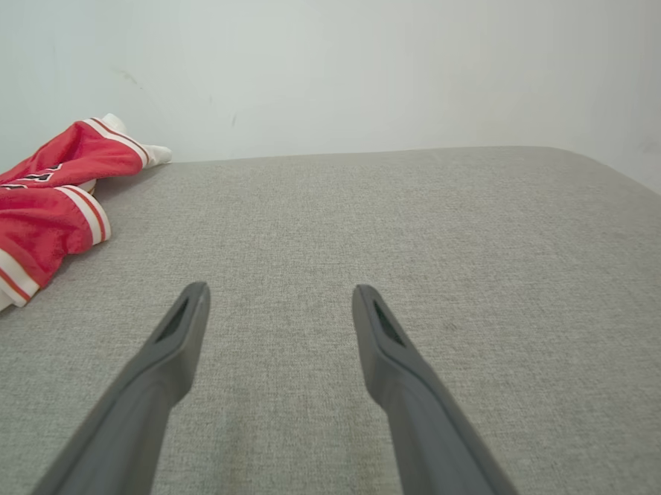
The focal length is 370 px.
How far does the spot at pixel (129, 320) lie from the point of view of this shot?
19.5 cm
Where along the depth axis is the spot at pixel (7, 224), counting from the camera?
19.7 cm
Of the spot at pixel (525, 314) and the spot at pixel (151, 450), is the latter farther from the camera? Write 1 for yes and 0 for no.
0
What is the true 3D distance from the spot at pixel (347, 14) to the spot at pixel (525, 314)?
49.1 cm
Which object has the greater depth, the spot at pixel (347, 14) or the spot at pixel (185, 473)?
the spot at pixel (347, 14)
What is the distance between the camera and the spot at pixel (135, 45)?
51.2 cm
